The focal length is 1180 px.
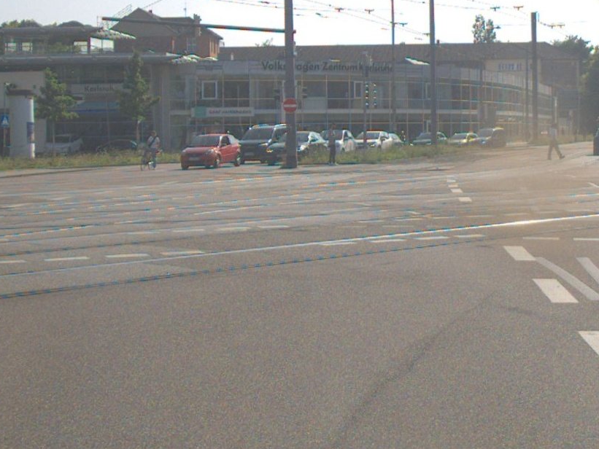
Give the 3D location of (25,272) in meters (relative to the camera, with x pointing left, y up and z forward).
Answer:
(2.96, -0.48, 13.18)

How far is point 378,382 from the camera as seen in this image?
747cm

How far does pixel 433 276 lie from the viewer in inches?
483

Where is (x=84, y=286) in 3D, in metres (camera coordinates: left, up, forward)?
(2.10, -0.57, 11.89)

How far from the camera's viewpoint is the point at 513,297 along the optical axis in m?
10.8

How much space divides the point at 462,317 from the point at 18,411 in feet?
14.3

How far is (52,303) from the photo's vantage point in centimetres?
1058

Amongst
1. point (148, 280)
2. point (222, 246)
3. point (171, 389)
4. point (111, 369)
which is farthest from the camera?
point (222, 246)

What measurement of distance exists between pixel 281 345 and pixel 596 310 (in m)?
3.08

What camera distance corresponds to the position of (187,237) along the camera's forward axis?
17.0 m

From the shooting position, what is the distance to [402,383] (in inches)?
293

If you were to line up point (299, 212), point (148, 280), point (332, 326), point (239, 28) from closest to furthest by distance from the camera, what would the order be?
1. point (332, 326)
2. point (148, 280)
3. point (299, 212)
4. point (239, 28)

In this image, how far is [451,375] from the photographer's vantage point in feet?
25.2

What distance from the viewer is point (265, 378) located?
7.57 meters

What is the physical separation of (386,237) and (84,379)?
29.6ft

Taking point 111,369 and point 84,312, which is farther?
point 84,312

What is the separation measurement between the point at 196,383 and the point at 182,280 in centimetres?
475

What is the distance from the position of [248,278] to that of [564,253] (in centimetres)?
416

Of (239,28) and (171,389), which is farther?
(239,28)

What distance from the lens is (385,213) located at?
21.2 metres

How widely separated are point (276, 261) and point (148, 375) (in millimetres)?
5966

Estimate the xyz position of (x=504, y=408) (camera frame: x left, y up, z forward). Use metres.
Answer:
(-1.17, -1.00, 6.75)

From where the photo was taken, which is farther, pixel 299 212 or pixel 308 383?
pixel 299 212
